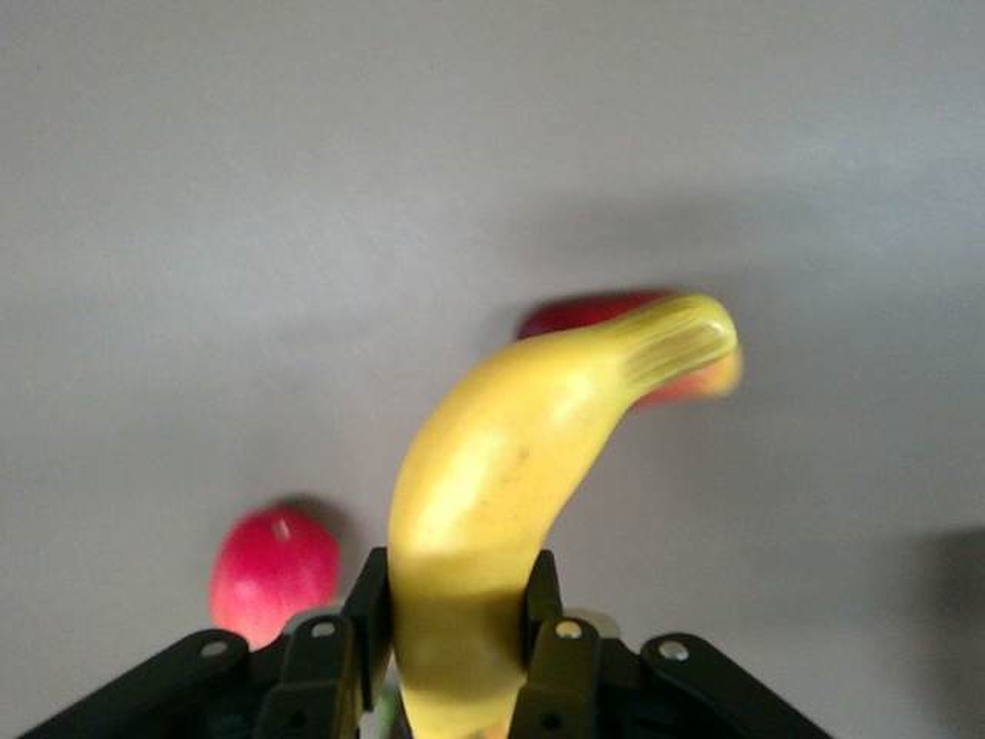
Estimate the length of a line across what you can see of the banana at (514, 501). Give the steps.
Real size ≈ 9.8 cm
Opposite edges: (400, 676), (643, 306)
Size in the image = √((643 − 400)² + (676 − 306)²) = 443 px
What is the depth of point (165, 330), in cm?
36.9
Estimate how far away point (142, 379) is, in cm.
37.6
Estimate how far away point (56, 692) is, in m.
0.427
